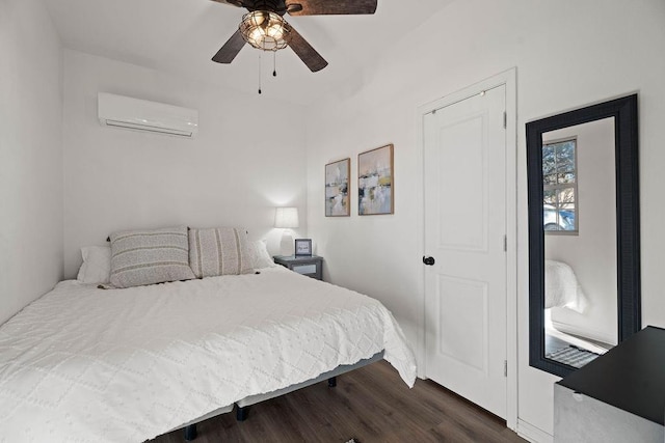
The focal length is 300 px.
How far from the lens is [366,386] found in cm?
222

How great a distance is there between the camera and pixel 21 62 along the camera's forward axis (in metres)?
1.71

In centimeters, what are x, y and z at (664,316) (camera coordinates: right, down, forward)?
(134, 38, 123)

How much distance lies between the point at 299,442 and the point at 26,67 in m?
2.66

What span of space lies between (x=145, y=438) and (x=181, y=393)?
180mm

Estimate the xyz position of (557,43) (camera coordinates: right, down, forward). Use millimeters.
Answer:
(1163, -924, 1577)

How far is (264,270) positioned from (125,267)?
115 cm

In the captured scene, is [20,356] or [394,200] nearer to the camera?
[20,356]

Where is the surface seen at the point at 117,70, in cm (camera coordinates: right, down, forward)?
(-203, -143, 288)

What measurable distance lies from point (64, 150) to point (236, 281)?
6.36 ft

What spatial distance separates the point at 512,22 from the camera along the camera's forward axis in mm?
1771

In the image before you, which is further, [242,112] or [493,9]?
[242,112]

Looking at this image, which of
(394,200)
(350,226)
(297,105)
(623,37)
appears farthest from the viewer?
(297,105)

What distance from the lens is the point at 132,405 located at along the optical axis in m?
1.15

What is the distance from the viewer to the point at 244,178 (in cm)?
356

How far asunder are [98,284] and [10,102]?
4.66 feet

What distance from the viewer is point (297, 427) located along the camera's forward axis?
69.3 inches

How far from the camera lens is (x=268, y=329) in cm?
150

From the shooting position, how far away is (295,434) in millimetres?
1710

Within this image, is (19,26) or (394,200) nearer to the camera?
(19,26)

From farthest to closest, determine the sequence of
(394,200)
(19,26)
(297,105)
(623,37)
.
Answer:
(297,105)
(394,200)
(19,26)
(623,37)

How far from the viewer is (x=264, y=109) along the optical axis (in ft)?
12.1

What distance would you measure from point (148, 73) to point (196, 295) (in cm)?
235
